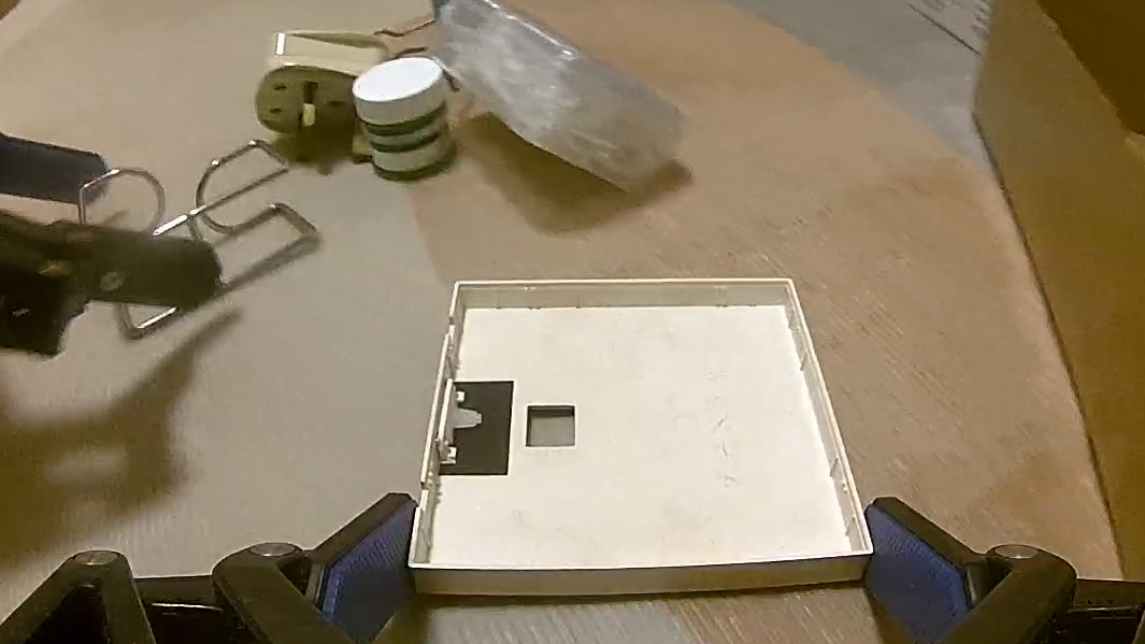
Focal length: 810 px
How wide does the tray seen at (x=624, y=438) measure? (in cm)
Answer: It measures about 8.2 cm.
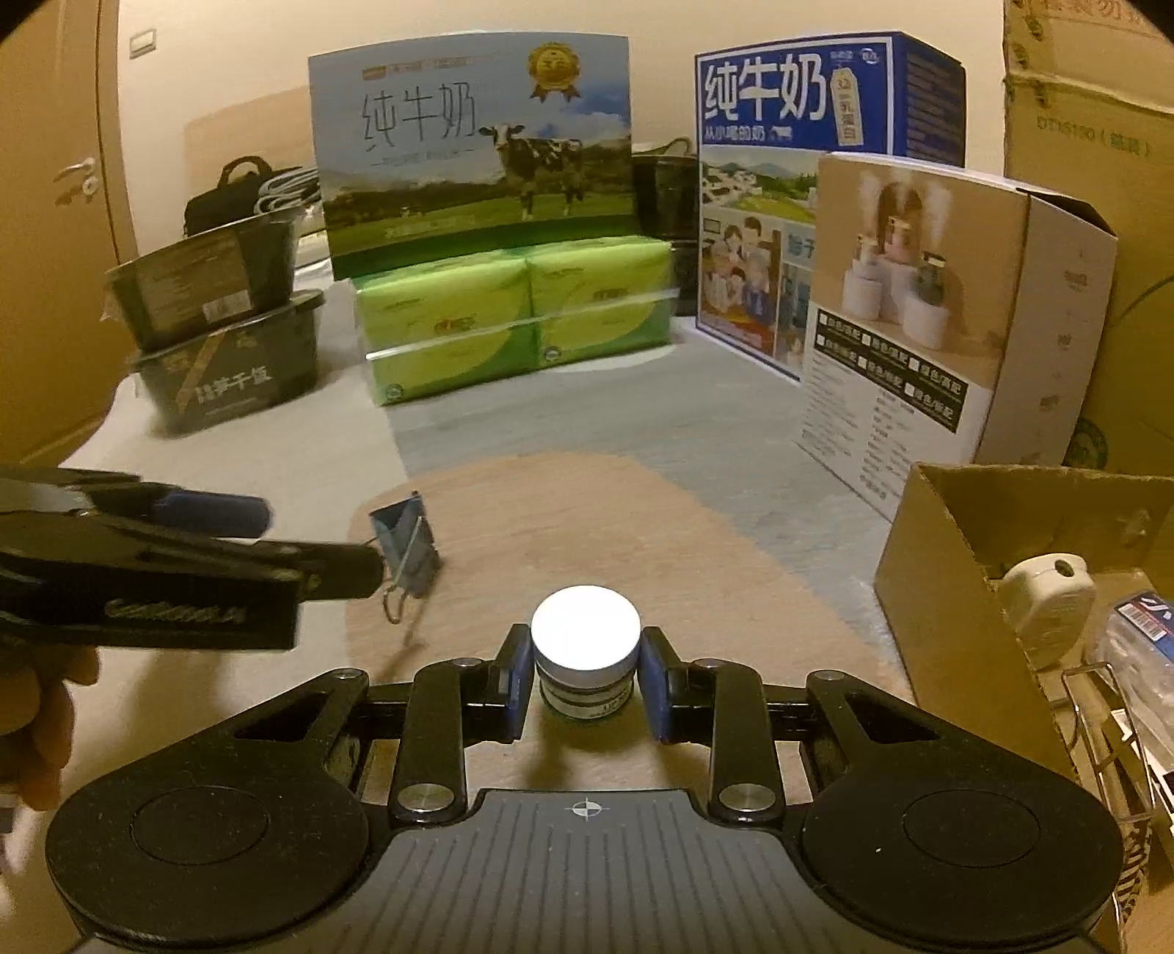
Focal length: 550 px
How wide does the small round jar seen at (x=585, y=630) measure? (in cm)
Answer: It measures about 2.4 cm.
